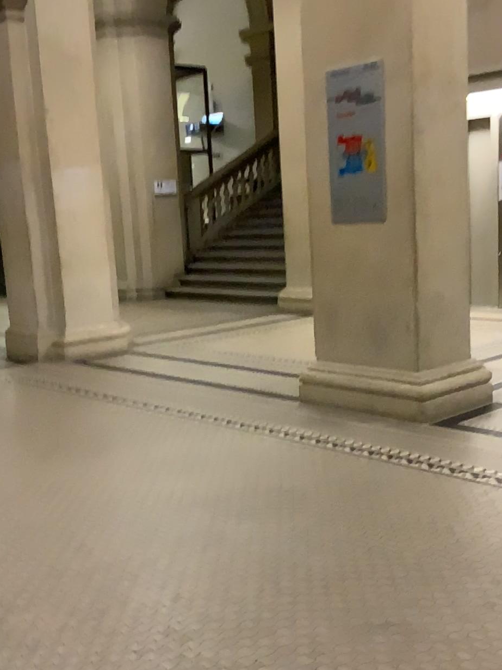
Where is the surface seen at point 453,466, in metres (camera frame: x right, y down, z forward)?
(0.95, 0.62, 4.05)

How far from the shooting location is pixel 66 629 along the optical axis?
265 centimetres

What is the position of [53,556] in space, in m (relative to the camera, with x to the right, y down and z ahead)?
(-0.73, 0.82, 3.22)

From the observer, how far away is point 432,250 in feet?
16.0

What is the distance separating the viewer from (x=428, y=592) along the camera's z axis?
9.06ft

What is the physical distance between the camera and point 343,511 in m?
3.53

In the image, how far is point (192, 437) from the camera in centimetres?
472

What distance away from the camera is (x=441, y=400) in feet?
16.1

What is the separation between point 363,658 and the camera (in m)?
2.39

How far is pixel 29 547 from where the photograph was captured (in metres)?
3.31

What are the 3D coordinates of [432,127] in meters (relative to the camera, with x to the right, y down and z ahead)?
(1.02, -1.16, 4.86)

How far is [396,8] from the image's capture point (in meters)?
4.95

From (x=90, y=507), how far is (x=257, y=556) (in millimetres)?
931
